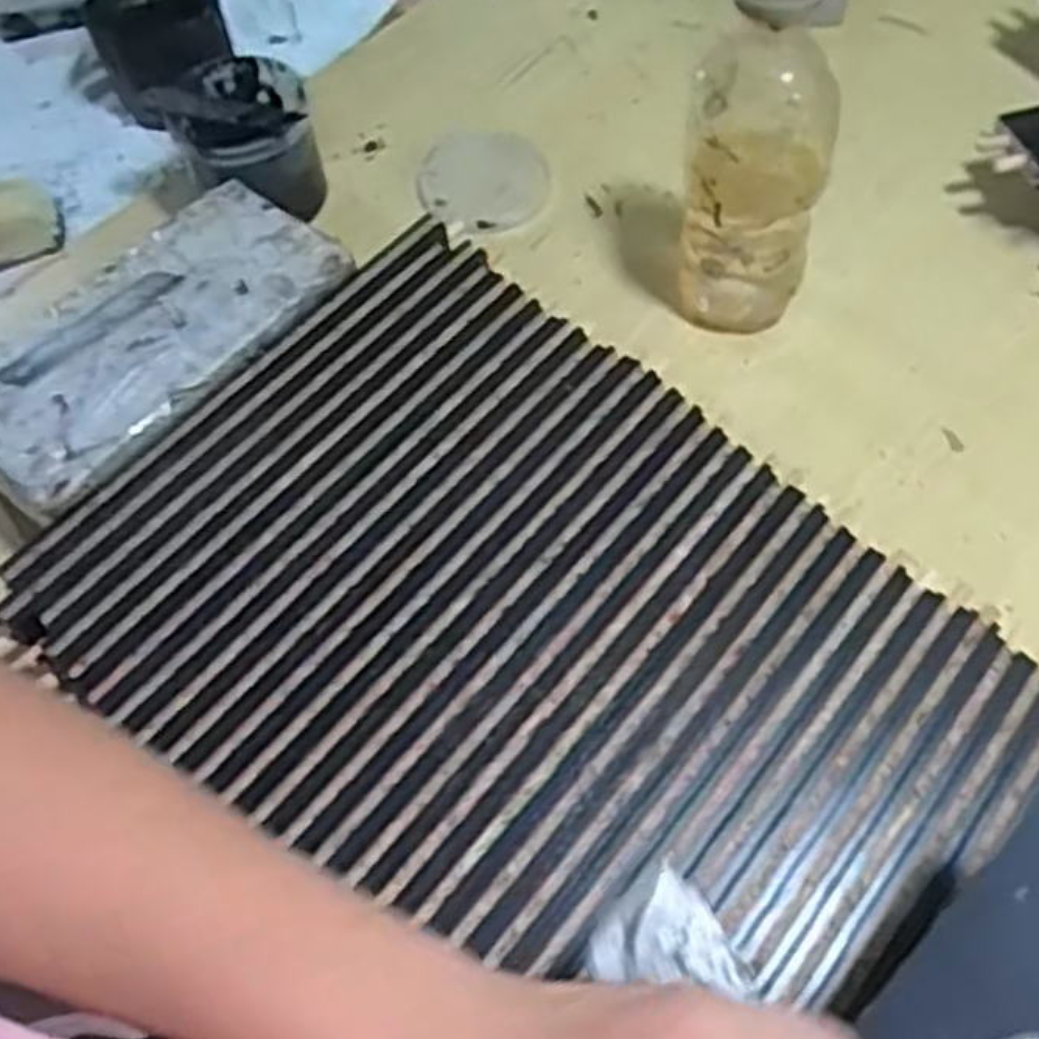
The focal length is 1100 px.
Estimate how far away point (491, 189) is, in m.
0.68
